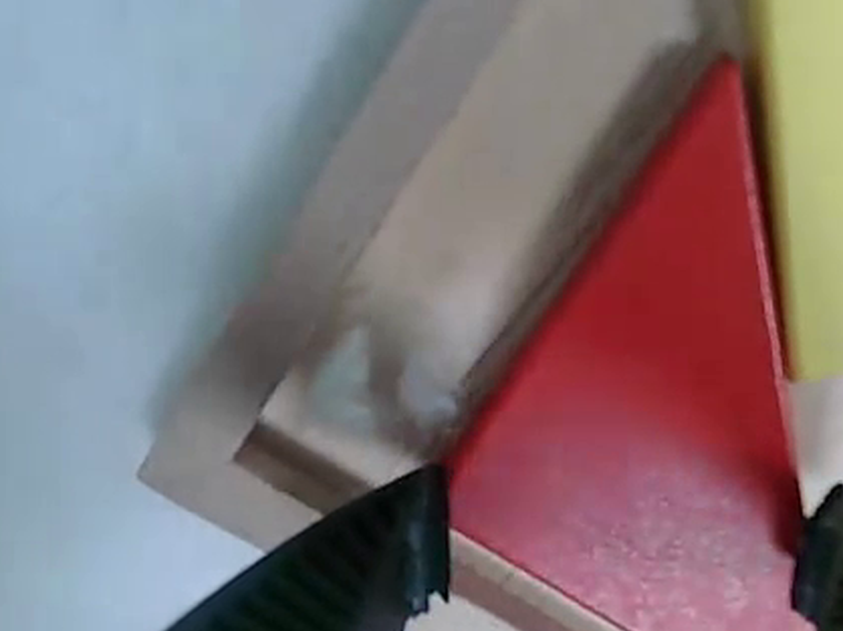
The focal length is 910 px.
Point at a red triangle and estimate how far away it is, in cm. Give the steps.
Location: (624, 468)
Opposite edges: (476, 420), (781, 388)
Apparent size = √((781 − 476)² + (420 − 388)²) = 307 px
Actual size ≈ 4.2 cm
Distance from the camera = focal length × actual size / apparent size = 910 × 4.2 / 307 = 12.4 cm
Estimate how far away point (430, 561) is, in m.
0.120
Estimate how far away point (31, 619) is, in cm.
15.3
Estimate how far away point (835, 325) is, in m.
0.119
